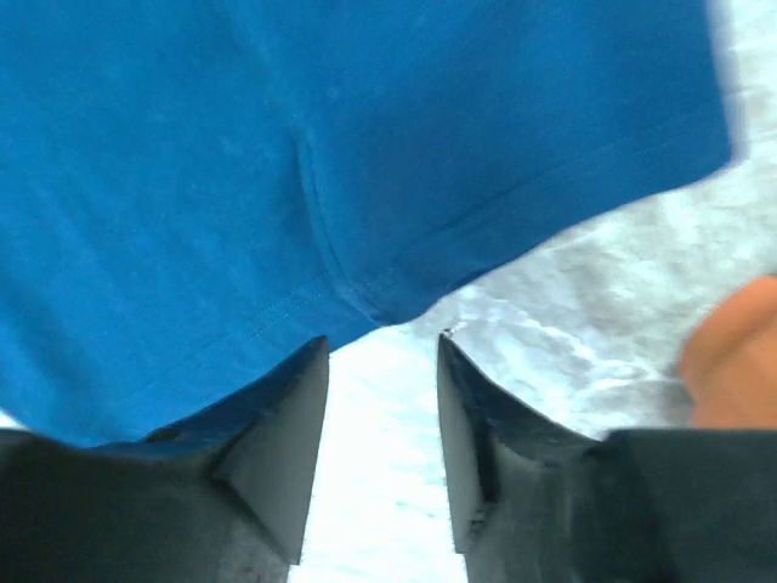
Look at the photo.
How far away does the blue cloth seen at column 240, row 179 sit from the point where this was shot (cm)? Just the number.

15.7

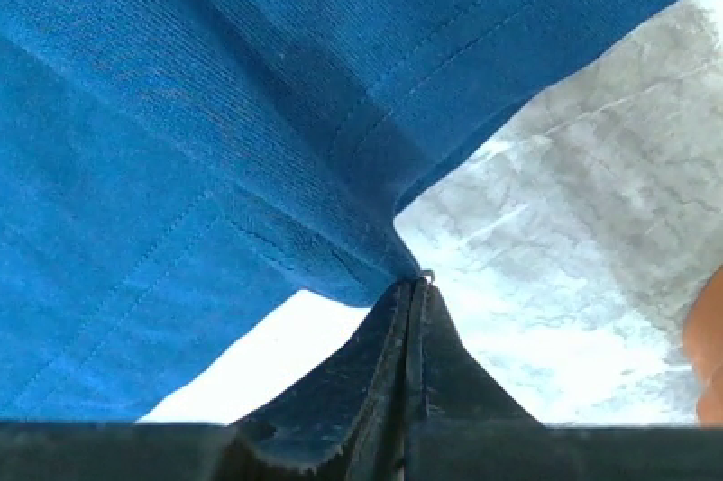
How far away does the blue cloth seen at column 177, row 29 sit from the point where this was shot (cm)? Just the number.

10.7

